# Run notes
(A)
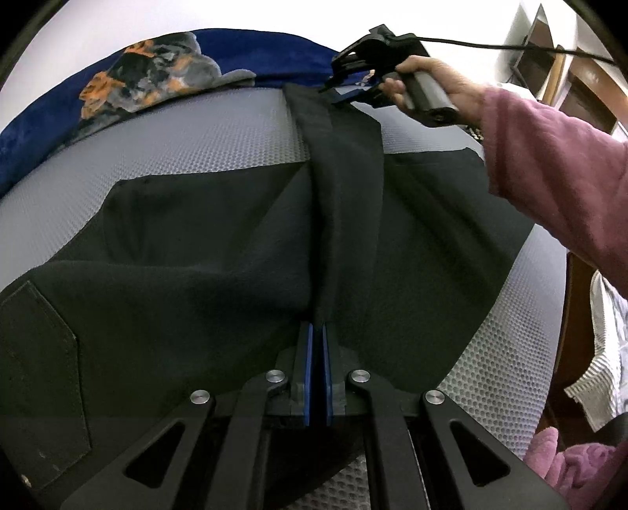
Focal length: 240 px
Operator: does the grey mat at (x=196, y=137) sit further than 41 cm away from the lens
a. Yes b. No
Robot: b
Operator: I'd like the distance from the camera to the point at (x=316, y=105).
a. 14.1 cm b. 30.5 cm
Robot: b
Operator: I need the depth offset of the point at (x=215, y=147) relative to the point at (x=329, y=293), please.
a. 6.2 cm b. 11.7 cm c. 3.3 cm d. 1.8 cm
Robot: a
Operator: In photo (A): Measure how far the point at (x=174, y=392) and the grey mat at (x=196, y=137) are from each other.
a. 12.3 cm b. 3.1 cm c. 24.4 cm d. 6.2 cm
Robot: c
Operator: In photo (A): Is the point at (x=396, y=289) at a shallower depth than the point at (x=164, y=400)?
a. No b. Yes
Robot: a
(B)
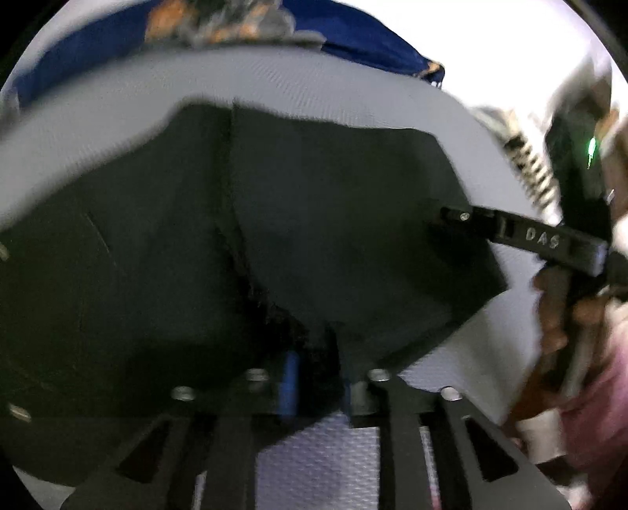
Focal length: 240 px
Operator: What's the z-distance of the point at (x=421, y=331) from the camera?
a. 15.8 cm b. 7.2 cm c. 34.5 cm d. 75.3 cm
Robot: a
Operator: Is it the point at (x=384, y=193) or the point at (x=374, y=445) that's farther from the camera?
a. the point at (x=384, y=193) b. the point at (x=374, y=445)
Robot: a
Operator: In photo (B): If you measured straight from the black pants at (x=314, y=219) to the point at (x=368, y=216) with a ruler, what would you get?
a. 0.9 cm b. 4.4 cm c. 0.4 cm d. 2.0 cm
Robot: b
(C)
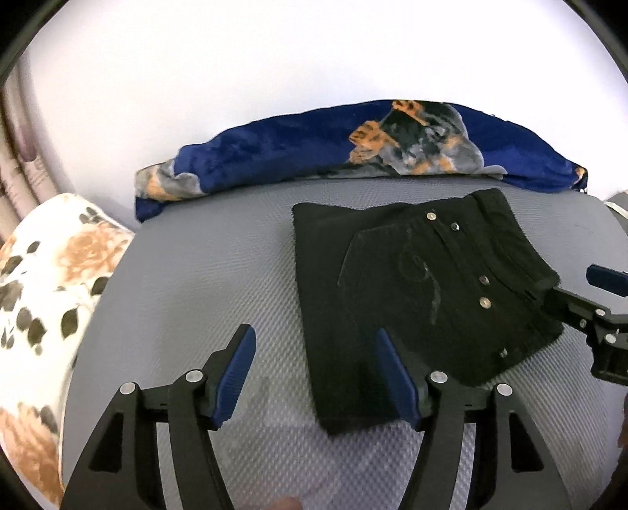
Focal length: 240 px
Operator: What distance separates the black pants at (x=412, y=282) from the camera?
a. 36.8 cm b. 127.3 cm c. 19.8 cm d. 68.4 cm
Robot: c
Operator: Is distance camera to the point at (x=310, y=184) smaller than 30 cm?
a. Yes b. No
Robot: b
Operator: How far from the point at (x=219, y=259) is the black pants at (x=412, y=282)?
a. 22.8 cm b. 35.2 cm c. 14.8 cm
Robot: a
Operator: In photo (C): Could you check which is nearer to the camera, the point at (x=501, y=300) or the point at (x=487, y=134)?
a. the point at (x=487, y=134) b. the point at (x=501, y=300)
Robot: b
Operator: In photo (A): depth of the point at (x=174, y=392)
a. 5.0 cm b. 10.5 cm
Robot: b
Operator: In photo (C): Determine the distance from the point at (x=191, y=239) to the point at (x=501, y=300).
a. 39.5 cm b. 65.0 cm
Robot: a
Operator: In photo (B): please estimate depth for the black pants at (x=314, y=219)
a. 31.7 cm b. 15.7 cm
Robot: b
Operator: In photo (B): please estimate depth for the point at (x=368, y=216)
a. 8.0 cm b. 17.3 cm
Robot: b
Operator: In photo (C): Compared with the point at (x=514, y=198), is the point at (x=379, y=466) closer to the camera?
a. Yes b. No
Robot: a
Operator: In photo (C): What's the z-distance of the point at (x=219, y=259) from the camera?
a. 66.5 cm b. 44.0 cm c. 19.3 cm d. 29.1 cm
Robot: d
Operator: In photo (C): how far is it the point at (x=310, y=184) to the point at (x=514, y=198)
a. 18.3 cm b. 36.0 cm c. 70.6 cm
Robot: b
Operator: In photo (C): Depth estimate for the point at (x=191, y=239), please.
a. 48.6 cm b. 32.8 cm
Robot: b
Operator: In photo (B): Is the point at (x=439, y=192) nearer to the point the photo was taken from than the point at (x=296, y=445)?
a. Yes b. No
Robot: b
